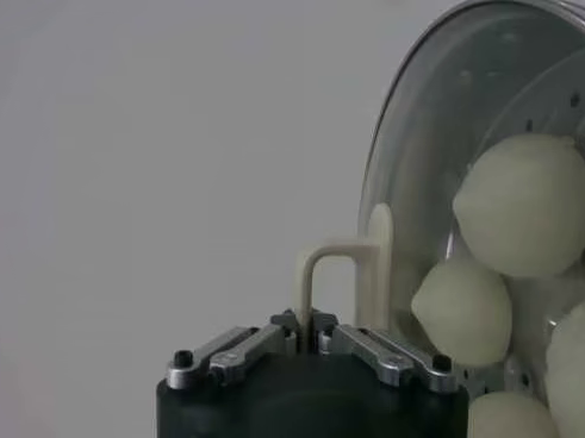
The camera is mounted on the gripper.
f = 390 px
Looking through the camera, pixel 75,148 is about 46.4 cm away.
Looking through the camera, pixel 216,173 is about 50.2 cm away.
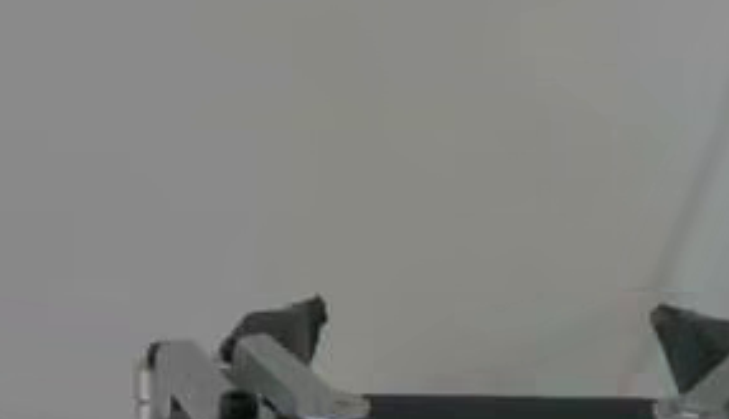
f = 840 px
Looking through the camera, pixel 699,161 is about 68.3 cm away.
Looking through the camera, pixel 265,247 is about 74.9 cm away.
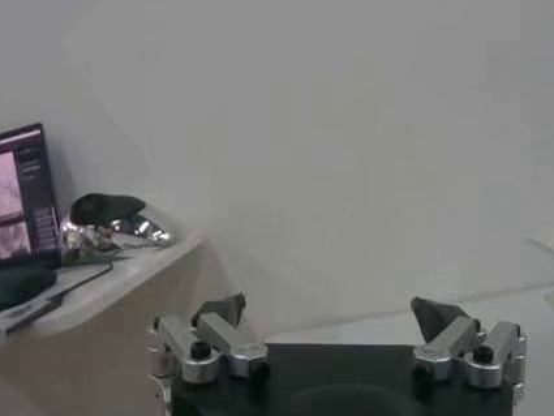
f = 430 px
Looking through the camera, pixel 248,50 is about 70.2 cm away.
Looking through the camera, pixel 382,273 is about 71.7 cm away.
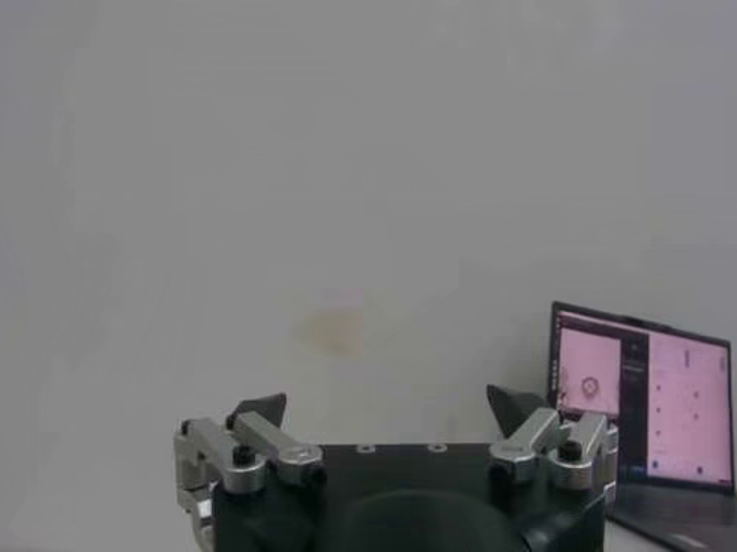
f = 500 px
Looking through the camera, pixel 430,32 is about 75.7 cm away.
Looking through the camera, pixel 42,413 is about 59.4 cm away.
